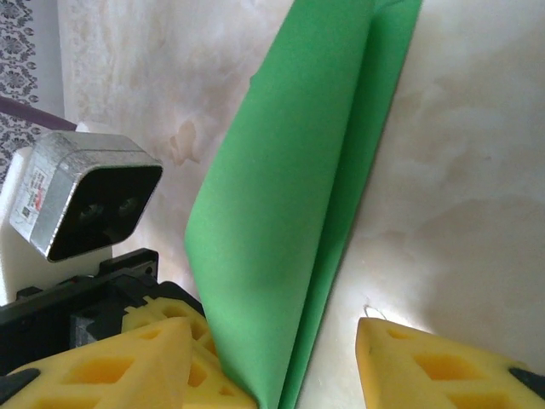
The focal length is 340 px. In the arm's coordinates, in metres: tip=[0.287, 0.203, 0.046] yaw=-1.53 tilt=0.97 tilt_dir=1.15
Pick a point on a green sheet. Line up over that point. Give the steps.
Green sheet: at (273, 212)
Where the gripper would land: (357, 306)
Gap right in the image ≈ -0.005 m
Gap up in the image ≈ 0.034 m
Image right, in the arm's axes = (cos(yaw), sin(yaw)) = (cos(-1.53), sin(-1.53)) = (0.041, -0.999)
Image up, in the arm's axes = (-sin(yaw), cos(yaw)) = (0.999, 0.041)
Move = gap right * image right + gap up * image up = -0.005 * (0.041, -0.999) + 0.034 * (0.999, 0.041) = (0.034, 0.006) m
Goal = tip + move = (0.287, 0.203) + (0.034, 0.006) = (0.321, 0.209) m
Length of the move = sqrt(0.034^2 + 0.006^2) = 0.035 m
Lined up before moving (within 0.02 m)? 0.035 >= 0.02, so no
